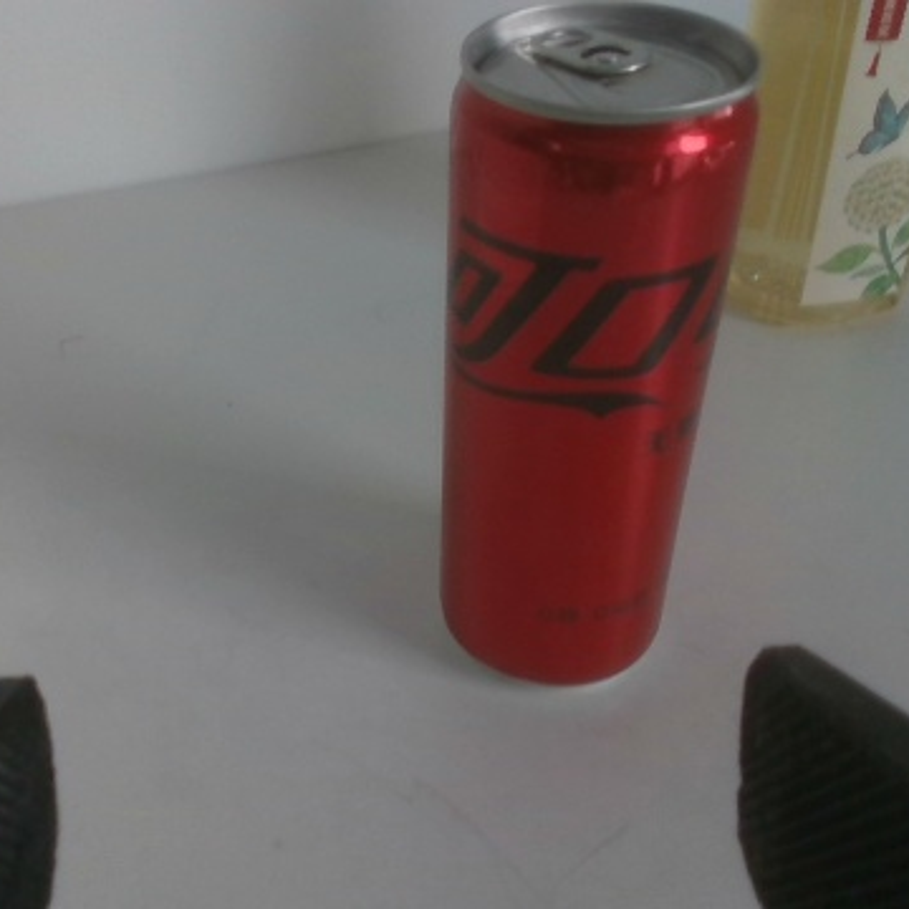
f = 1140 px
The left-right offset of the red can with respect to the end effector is 3.6 centimetres to the right.
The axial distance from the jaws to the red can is 10.0 centimetres.
